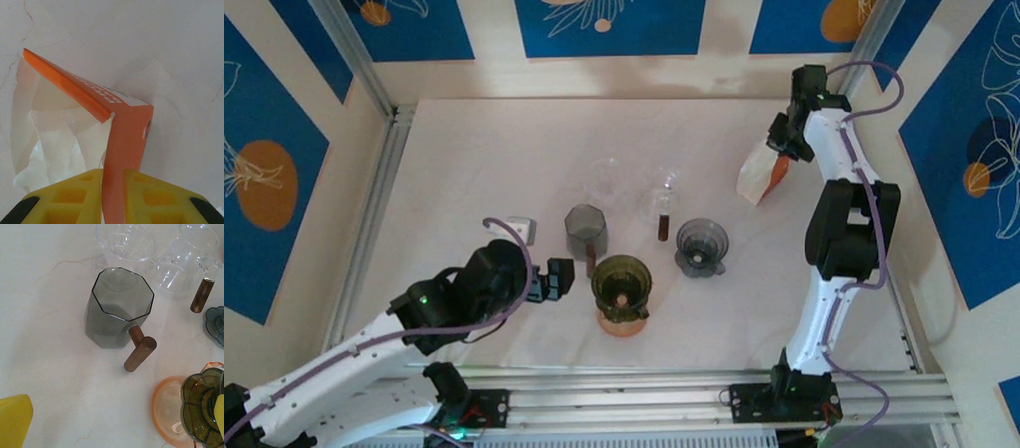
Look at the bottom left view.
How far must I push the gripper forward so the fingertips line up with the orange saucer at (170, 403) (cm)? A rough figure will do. 14
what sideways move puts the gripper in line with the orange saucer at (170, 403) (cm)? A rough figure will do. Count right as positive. 7
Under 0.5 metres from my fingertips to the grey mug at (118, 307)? yes
